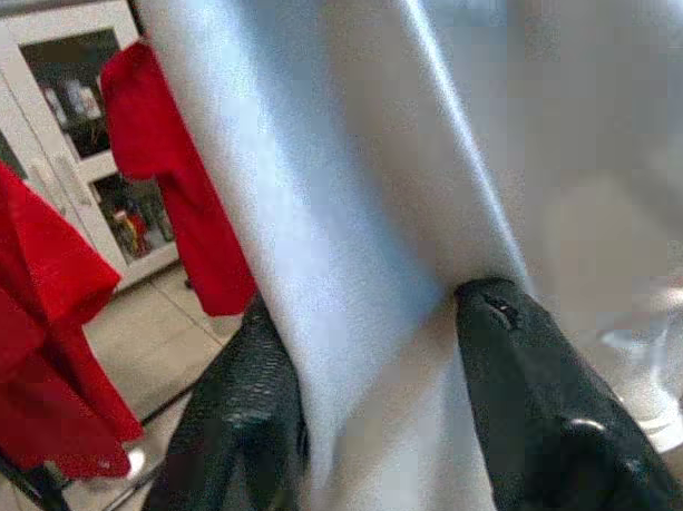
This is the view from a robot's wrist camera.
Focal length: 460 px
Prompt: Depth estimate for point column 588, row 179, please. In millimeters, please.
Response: It's roughly 88 mm from the lens.

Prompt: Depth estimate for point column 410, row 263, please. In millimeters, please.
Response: It's roughly 89 mm from the lens.

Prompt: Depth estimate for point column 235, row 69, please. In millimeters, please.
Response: It's roughly 64 mm from the lens.

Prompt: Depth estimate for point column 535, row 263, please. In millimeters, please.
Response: It's roughly 94 mm from the lens.

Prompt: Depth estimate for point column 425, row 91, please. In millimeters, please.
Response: It's roughly 74 mm from the lens.

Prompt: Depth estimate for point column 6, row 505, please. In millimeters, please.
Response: It's roughly 888 mm from the lens.

